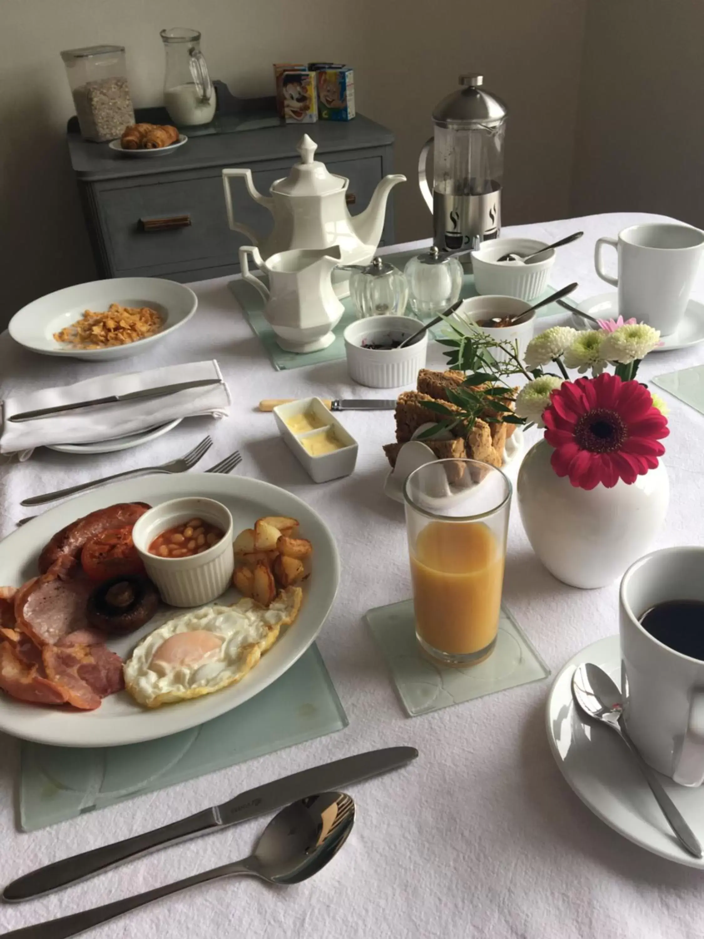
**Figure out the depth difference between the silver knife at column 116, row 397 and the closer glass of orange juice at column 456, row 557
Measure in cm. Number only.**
25.7

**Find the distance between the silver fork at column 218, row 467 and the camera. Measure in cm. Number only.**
93.3

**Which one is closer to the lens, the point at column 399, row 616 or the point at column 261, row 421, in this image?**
point at column 399, row 616

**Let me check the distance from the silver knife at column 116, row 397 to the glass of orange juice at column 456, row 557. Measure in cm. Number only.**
40.2

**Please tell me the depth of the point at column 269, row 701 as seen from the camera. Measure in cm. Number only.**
74.5

